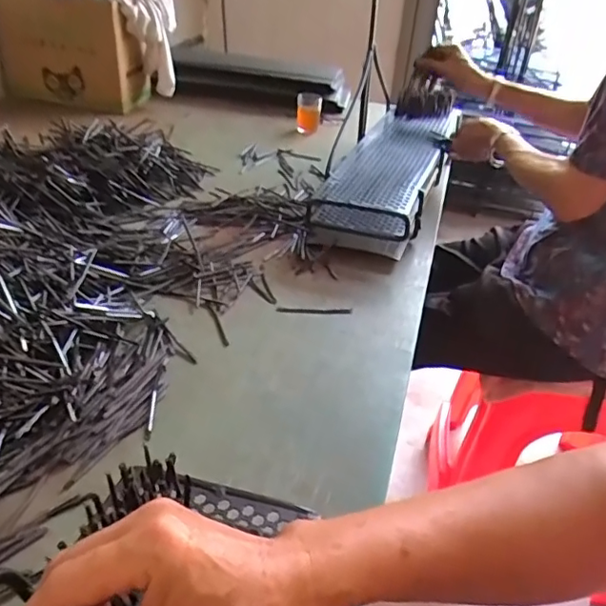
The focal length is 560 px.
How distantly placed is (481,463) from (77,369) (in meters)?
0.701

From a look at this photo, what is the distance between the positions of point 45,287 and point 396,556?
19.60 inches

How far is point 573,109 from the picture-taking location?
3.717 ft

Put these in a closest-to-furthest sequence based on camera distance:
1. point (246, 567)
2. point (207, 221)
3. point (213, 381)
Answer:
point (246, 567)
point (213, 381)
point (207, 221)

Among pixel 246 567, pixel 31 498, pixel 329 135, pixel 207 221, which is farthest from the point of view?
pixel 329 135

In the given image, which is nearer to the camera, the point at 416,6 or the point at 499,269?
the point at 499,269

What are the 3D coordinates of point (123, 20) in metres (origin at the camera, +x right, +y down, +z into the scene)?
(-0.404, -0.635, 1.262)

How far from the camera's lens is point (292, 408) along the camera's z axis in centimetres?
56.3

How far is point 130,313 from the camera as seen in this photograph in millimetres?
662

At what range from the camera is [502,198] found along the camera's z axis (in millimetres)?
2553

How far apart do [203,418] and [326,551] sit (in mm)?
303

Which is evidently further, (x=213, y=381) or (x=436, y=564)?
(x=213, y=381)

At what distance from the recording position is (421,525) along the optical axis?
29.0 cm

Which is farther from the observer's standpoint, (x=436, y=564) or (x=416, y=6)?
(x=416, y=6)

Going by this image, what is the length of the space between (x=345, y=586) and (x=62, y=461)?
330mm

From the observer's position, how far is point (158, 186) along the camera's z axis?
989 millimetres

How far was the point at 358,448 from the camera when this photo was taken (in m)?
0.526

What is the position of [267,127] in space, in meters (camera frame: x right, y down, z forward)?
(-0.088, -0.431, 1.377)

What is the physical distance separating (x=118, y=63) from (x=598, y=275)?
1.130m

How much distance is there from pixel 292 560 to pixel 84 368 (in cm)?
38.7

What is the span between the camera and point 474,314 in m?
0.838

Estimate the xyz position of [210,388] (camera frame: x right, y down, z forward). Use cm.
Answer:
(-9.8, 9.0, 59.1)

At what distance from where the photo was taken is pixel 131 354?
0.619 meters
